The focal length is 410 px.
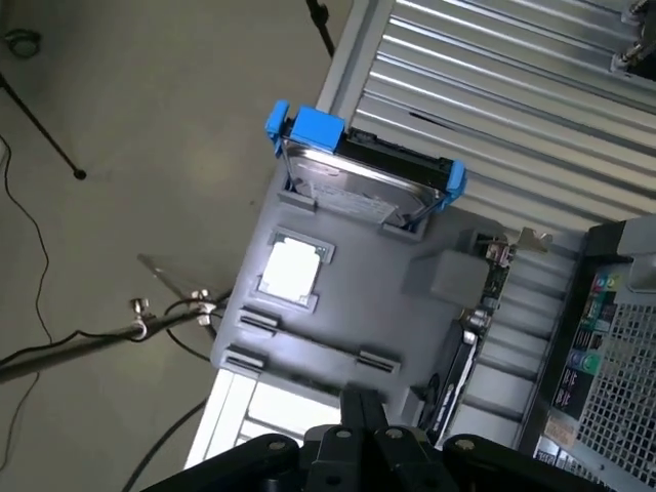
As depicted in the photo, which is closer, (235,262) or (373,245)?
(373,245)

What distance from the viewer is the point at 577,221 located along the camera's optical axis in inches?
14.83

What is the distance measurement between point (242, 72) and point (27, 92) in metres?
0.713

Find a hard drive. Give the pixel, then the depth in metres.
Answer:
(360, 178), 0.233 metres

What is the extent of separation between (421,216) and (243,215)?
1016mm

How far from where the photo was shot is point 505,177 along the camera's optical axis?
382mm

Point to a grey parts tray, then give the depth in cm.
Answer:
(400, 319), 36.3 cm

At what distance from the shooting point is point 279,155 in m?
0.253

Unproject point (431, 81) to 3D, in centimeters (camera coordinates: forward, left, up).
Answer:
(39.0, -10.1, 16.5)

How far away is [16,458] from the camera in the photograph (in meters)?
1.214

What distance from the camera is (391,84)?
39.1cm

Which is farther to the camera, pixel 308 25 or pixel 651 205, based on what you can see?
pixel 308 25

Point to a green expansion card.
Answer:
(483, 297)

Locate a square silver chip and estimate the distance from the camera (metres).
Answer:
(291,272), 0.354 metres

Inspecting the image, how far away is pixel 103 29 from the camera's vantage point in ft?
4.335

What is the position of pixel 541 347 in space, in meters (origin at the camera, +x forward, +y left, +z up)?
(0.368, -0.197, -0.089)

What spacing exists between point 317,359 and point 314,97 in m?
1.097

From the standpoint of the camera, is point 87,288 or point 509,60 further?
point 87,288

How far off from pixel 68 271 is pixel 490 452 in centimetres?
143.8

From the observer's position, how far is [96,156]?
1.285 m

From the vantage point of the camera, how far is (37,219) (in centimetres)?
127.1
